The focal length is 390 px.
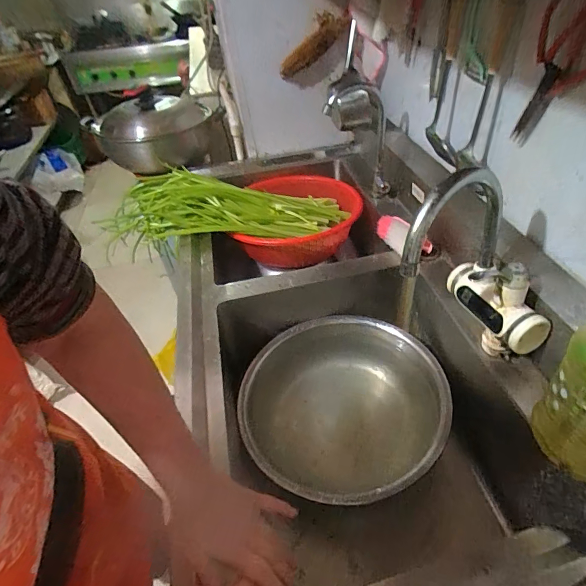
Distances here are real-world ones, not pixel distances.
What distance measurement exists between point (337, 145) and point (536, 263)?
2.511 feet

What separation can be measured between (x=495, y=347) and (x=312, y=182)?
721 millimetres

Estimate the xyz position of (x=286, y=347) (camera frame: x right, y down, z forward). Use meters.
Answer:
(-0.011, 0.114, 0.823)

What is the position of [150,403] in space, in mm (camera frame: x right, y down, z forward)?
(-150, 118, 431)

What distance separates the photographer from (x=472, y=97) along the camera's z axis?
63.8 cm

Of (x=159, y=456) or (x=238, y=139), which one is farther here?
(x=238, y=139)

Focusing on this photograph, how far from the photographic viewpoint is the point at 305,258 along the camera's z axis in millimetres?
1007

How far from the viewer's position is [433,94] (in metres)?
0.733

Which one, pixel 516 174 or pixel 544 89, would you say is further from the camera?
pixel 516 174

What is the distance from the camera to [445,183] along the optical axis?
17.21 inches

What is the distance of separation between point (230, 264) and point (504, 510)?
0.894 metres

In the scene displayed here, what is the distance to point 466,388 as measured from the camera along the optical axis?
2.723 feet

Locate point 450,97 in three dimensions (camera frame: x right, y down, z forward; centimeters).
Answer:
(29.1, -36.2, 69.2)

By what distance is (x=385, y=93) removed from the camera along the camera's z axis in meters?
1.032

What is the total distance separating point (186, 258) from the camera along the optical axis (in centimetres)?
90.2

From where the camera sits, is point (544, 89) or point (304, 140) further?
point (304, 140)

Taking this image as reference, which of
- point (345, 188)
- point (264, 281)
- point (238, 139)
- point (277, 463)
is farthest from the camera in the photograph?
point (238, 139)

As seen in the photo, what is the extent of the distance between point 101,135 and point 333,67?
2.248ft

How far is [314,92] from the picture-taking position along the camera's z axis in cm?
106.4

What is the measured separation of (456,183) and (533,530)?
0.411 meters

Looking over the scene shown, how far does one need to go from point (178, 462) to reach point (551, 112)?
2.110ft

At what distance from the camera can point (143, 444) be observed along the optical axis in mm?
437

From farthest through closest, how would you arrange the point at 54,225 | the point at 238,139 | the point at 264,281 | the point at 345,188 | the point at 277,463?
the point at 238,139 > the point at 345,188 > the point at 264,281 > the point at 277,463 > the point at 54,225
